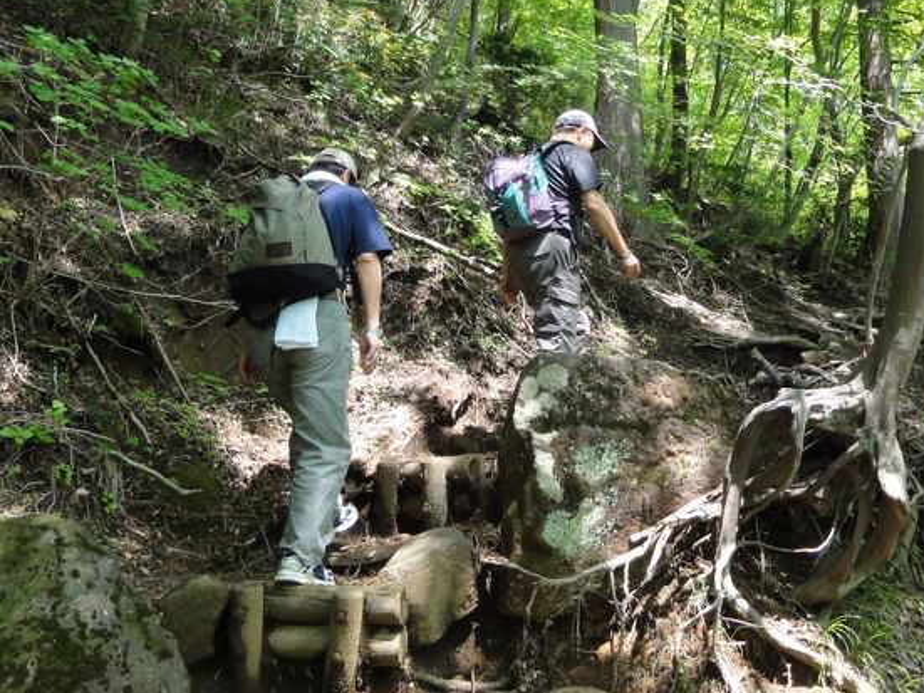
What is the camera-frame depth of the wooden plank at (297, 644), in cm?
377.3
